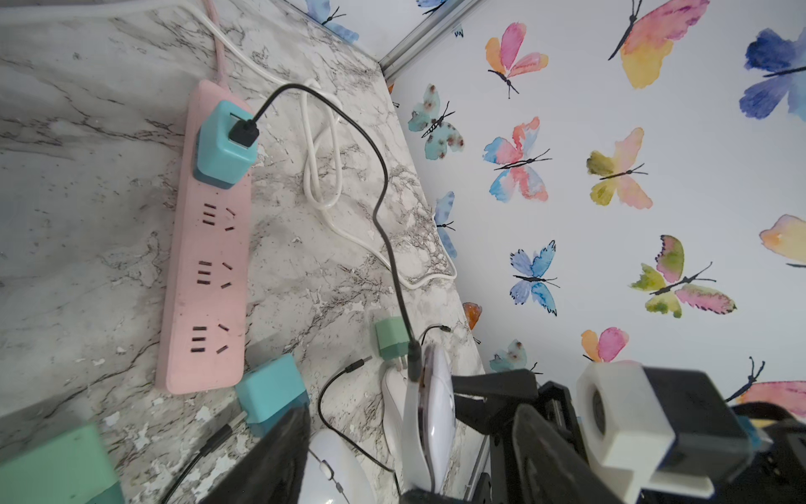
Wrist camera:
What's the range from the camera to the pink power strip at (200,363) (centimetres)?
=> 18.1 cm
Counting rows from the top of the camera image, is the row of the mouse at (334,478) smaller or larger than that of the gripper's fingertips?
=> larger
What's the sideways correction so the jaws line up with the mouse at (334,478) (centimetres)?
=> 6.2 cm left
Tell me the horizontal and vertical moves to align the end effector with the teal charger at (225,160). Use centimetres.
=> 12.3 cm left, then 5.6 cm up
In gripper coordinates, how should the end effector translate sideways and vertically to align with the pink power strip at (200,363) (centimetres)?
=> 13.3 cm left, then 5.1 cm down
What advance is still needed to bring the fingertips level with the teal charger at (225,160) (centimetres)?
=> 13.6 cm
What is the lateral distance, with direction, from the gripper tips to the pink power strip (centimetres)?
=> 13.3 cm left
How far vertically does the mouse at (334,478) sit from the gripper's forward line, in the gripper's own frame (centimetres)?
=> 17.6 cm down
